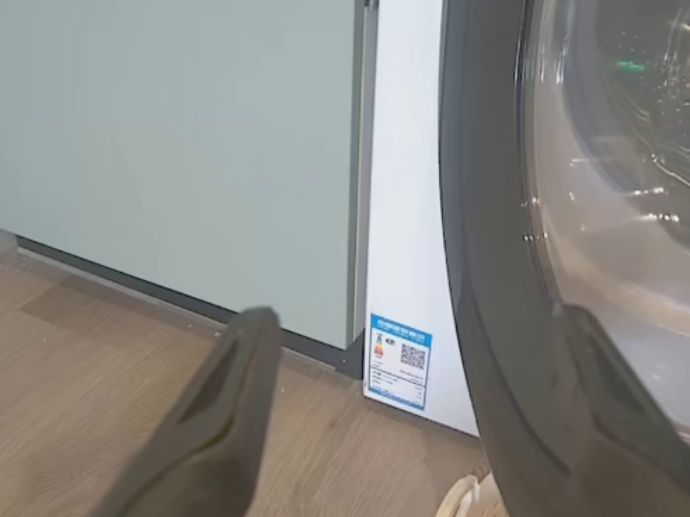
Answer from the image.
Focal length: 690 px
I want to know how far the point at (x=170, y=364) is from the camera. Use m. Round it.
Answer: I'd estimate 0.91 m.
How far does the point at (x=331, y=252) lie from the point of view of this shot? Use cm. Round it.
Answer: Somewhere near 70 cm.
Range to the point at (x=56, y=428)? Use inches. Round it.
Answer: I'd say 32 in.
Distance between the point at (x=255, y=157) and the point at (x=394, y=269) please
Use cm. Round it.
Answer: Approximately 17 cm.
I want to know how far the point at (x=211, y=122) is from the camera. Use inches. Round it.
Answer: About 27 in.
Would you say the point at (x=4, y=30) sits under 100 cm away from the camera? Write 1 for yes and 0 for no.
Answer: 1
